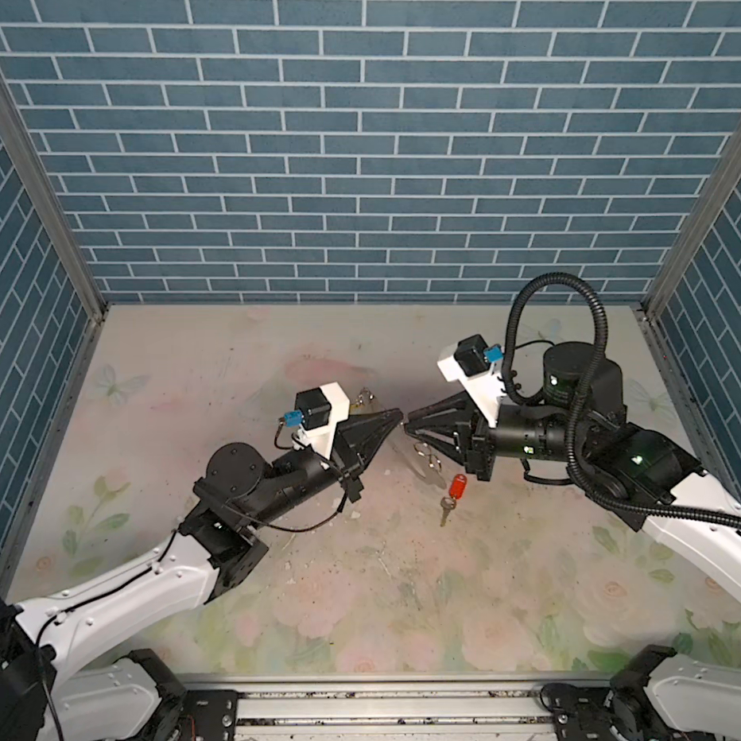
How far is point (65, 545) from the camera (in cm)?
90.6
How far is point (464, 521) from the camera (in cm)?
93.6
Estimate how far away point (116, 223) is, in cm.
111.1
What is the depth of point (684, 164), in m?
1.02
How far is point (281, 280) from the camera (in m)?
1.22
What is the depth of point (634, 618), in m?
0.84
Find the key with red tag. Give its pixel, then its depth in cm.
(456, 490), 96.6 cm
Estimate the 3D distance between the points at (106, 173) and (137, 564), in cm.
74.4
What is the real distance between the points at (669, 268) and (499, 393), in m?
0.77
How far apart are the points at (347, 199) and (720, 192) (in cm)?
66.9
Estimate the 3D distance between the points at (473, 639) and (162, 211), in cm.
89.2
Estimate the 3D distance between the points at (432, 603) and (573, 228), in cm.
73.5
